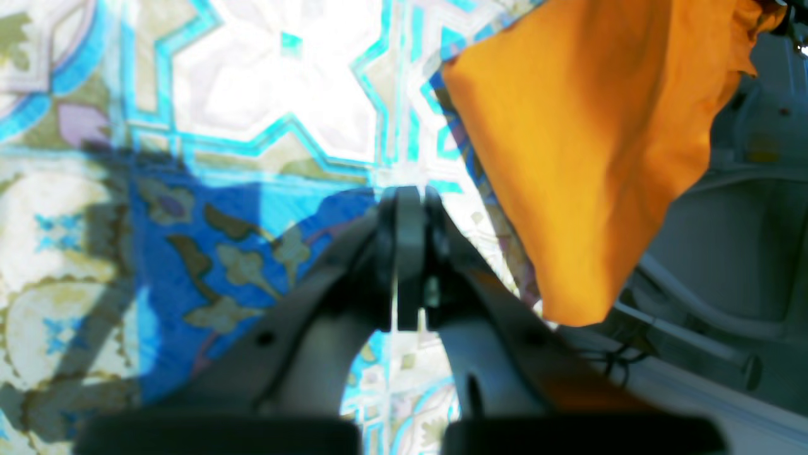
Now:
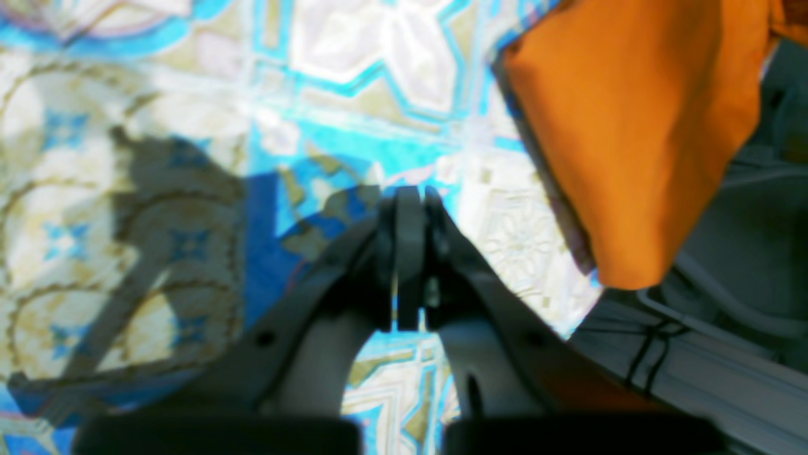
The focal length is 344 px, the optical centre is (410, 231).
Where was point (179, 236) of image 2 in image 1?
[55, 325]
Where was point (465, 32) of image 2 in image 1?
[385, 78]
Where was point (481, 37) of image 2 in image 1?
[403, 82]
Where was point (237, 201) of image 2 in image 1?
[123, 280]
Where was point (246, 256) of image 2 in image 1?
[139, 337]
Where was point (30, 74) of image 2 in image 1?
out of view
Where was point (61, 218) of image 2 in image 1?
out of view
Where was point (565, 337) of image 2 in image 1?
hidden
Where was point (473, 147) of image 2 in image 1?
hidden
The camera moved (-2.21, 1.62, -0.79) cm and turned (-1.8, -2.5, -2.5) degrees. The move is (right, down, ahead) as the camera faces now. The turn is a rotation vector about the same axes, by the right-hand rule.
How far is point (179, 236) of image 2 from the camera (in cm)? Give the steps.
Same point in image 1: (55, 325)
Lens distortion: small
Corrected for the turn = (55, 325) rotated by (1.8, 2.5, 2.5) degrees = (84, 295)
Parallax in x = 84 - 179 = -95 px
Pixels from centre = 84 - 410 = -326 px
Depth = (focal length * move right - pixels from centre * move ahead) / parallax = (344 * (-2.21) - (-326) * (-0.79)) / (-95) = (-760.24 - 257.54) / (-95) = -1017.78 / (-95) = 10.7 cm
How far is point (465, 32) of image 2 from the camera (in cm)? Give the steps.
Same point in image 1: (385, 78)
Lens distortion: small
Corrected for the turn = (385, 78) rotated by (1.8, 2.5, 2.5) degrees = (407, 65)
Parallax in x = 407 - 465 = -58 px
Pixels from centre = 407 - 410 = -3 px
Depth = (focal length * move right - pixels from centre * move ahead) / parallax = (344 * (-2.21) - (-3) * (-0.79)) / (-58) = (-760.24 - 2.37) / (-58) = -762.61 / (-58) = 13.1 cm
